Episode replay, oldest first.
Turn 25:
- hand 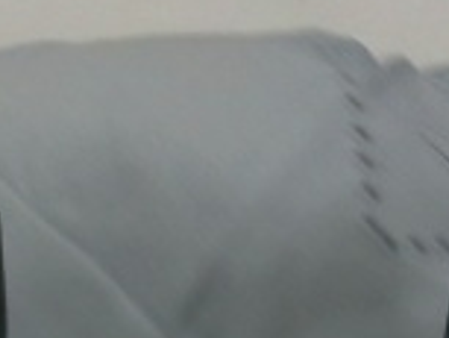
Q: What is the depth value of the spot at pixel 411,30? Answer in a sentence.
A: Measured from the camera, the spot at pixel 411,30 is 0.285 metres away.
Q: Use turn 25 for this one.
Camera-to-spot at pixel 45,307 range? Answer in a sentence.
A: The camera's distance to the spot at pixel 45,307 comes out to 0.177 metres.
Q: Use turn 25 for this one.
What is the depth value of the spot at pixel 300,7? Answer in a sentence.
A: Measured from the camera, the spot at pixel 300,7 is 0.291 metres away.
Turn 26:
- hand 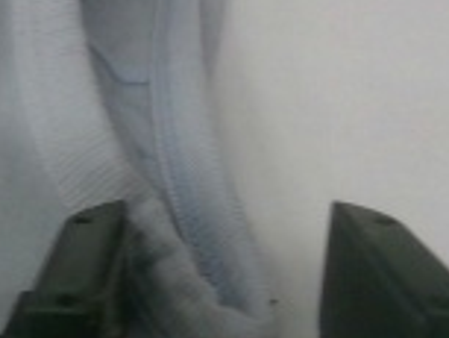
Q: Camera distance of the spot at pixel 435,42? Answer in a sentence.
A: Relative to the camera, the spot at pixel 435,42 sits at a depth of 0.216 metres.
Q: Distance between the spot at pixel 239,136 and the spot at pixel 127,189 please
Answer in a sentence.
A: A straight line from the spot at pixel 239,136 to the spot at pixel 127,189 would be 0.067 metres long.
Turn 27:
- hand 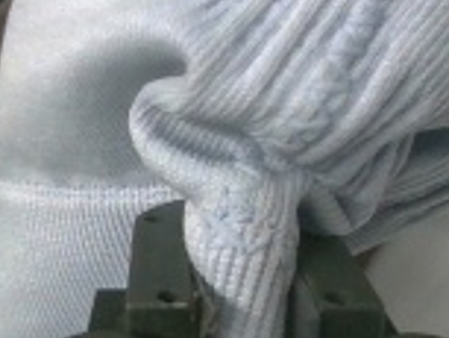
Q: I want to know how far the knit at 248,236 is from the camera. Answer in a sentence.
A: In camera coordinates, the knit at 248,236 has a depth of 0.086 metres.
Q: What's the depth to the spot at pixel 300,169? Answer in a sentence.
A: The distance between the lens and the spot at pixel 300,169 is 0.092 metres.
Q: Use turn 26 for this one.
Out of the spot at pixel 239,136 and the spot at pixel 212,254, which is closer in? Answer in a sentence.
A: In the comparison between the spot at pixel 239,136 and the spot at pixel 212,254, the closer to the camera is the spot at pixel 212,254.
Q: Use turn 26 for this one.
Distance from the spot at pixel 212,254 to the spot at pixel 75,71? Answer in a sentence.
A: As the crow flies, the spot at pixel 75,71 to the spot at pixel 212,254 is 0.053 metres.
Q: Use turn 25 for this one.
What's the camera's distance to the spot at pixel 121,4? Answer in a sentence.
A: Relative to the camera, the spot at pixel 121,4 sits at a depth of 0.286 metres.
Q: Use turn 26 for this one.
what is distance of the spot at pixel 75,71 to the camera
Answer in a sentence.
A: The photo places the spot at pixel 75,71 at a depth of 0.144 metres.
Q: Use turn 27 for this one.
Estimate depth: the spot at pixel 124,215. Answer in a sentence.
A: In camera coordinates, the spot at pixel 124,215 has a depth of 0.107 metres.
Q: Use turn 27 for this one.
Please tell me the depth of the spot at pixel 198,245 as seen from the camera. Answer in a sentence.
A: From the lens, the spot at pixel 198,245 is about 0.088 metres away.
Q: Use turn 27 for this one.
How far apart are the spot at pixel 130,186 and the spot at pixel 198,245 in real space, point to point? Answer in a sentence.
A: From the spot at pixel 130,186 to the spot at pixel 198,245 it is 0.024 metres.
